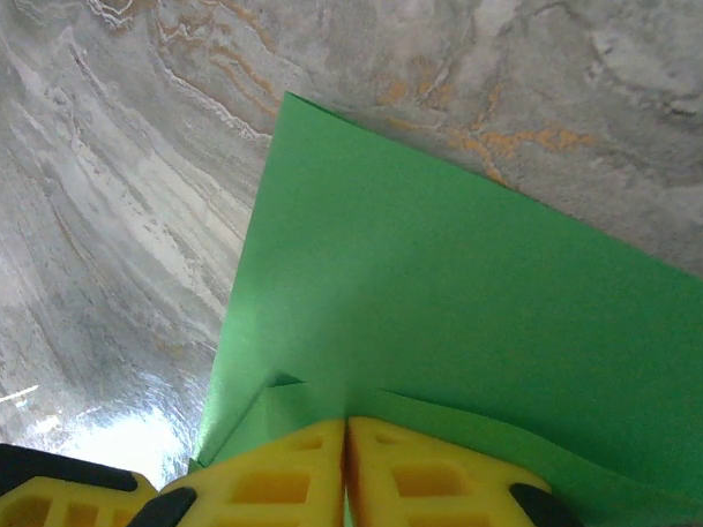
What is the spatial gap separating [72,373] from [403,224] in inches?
6.41

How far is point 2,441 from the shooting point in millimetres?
254

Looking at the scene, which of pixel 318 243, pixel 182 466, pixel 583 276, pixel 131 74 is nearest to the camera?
pixel 583 276

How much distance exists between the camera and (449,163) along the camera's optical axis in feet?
0.229

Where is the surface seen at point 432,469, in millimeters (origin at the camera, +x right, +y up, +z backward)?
(13, -33, -71)

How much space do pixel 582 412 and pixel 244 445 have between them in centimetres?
7.7

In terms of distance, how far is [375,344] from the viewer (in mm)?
82

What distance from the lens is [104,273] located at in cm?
14.2

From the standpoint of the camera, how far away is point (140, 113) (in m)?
0.114

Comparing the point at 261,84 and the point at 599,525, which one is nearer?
the point at 599,525

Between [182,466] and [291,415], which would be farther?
[182,466]

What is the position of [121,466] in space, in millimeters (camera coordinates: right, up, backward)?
(-85, -76, -165)

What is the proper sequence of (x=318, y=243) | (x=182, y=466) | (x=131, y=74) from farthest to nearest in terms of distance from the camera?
1. (x=182, y=466)
2. (x=131, y=74)
3. (x=318, y=243)

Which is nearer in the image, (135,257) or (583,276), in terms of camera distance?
(583,276)

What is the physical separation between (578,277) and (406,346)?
0.030 meters

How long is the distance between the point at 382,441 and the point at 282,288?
35 mm

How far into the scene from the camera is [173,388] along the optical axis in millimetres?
132

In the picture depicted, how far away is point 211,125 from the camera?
0.326ft

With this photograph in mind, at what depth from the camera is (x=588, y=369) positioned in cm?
6.2

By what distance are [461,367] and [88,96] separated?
0.125m

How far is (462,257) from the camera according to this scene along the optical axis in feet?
0.227

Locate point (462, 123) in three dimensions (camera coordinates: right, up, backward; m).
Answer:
(0.017, 0.021, -0.068)
